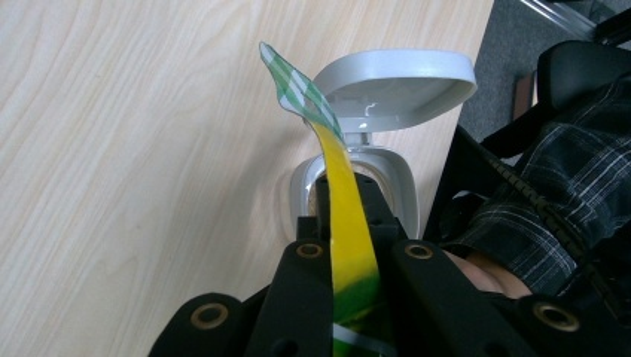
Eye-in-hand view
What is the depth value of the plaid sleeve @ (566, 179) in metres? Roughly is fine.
about 0.28 meters
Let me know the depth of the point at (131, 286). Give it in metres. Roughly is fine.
about 0.25 meters
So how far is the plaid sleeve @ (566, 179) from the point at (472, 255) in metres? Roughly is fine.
about 0.10 meters
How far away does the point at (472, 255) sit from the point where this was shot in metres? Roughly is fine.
about 0.28 meters
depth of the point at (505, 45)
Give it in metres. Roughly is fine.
about 1.16 meters
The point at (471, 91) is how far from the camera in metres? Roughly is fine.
about 0.14 meters
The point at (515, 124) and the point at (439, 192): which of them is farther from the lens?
the point at (515, 124)
